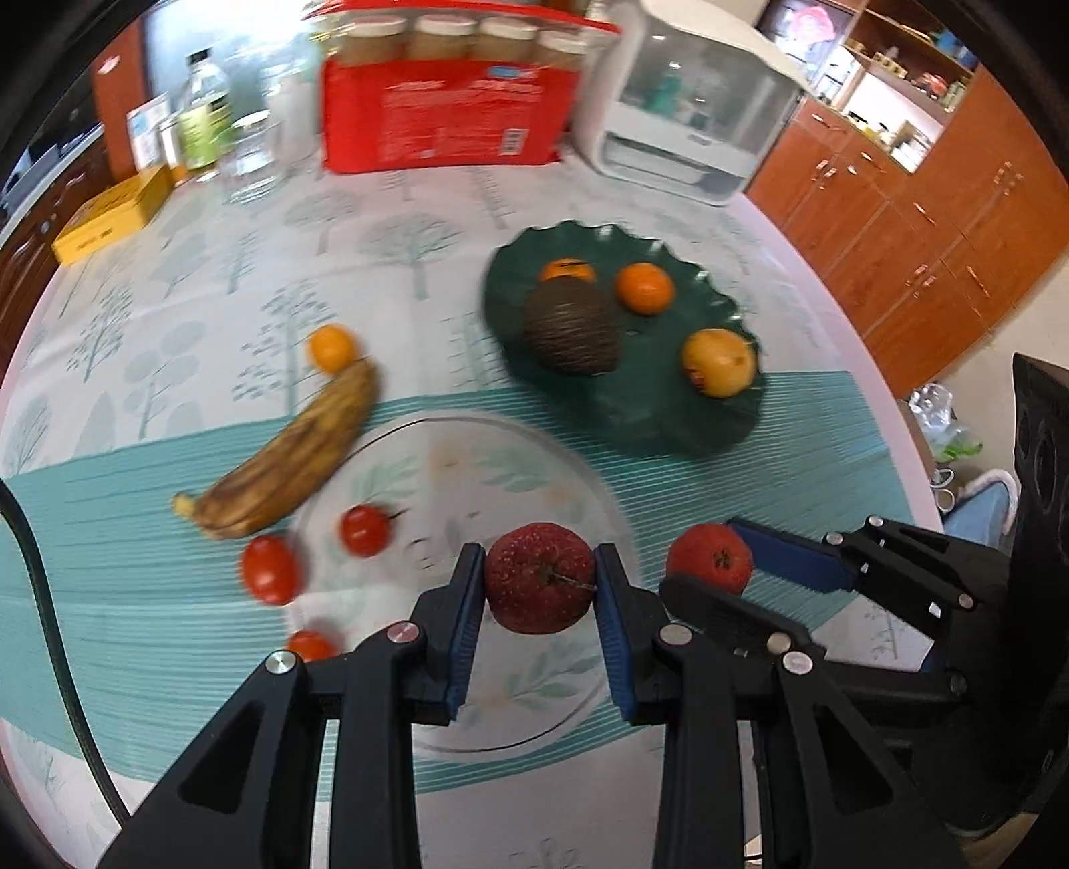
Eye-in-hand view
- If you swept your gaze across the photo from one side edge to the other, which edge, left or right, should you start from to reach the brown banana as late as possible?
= right
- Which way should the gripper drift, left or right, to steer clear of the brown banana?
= right
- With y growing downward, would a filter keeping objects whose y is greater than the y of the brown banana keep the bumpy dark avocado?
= no
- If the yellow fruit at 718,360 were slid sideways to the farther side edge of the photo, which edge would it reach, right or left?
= left
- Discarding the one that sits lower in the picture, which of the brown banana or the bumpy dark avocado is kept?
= the bumpy dark avocado
